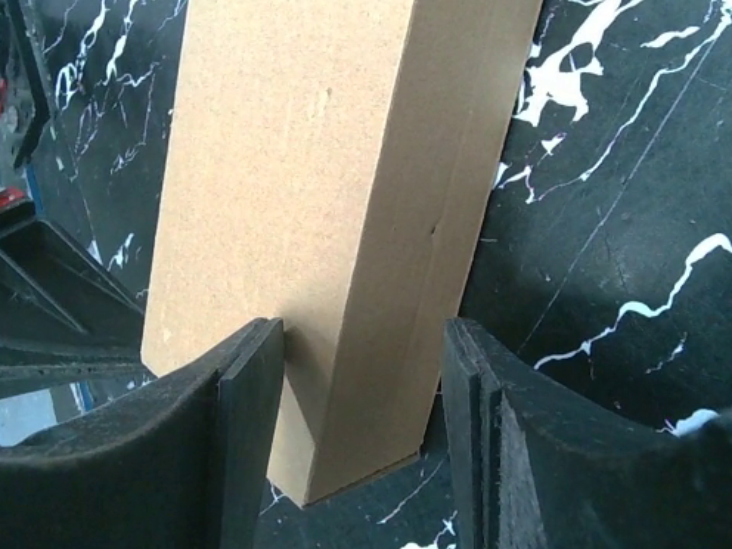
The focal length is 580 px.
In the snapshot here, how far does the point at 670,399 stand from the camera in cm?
13.6

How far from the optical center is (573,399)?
88 mm

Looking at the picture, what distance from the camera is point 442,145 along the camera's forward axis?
0.468 ft

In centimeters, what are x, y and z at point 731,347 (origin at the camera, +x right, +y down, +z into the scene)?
(8.2, 1.6, 12.6)

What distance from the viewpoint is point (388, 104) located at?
0.126 metres

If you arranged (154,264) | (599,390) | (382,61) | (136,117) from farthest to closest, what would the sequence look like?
1. (136,117)
2. (154,264)
3. (599,390)
4. (382,61)

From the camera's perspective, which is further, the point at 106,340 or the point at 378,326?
the point at 106,340

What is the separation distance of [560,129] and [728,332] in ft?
0.213

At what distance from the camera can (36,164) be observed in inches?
17.11

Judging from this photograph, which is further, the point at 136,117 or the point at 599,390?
the point at 136,117

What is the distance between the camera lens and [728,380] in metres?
0.127

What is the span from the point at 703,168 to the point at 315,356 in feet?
0.333

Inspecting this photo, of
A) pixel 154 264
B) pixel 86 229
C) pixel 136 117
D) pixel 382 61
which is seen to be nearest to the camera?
pixel 382 61

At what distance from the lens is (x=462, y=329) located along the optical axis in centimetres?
13.0

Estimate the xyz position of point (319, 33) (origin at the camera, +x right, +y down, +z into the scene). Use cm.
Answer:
(-1.1, -5.8, 13.9)

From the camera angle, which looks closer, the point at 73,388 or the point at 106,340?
the point at 106,340

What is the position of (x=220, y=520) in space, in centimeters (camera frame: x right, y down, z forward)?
(-2.3, 4.0, 9.5)

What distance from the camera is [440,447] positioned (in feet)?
0.605

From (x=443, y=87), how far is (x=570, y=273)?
0.193 feet

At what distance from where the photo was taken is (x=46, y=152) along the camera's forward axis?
0.419m

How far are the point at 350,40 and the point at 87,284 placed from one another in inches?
6.35

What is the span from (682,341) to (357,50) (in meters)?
0.102
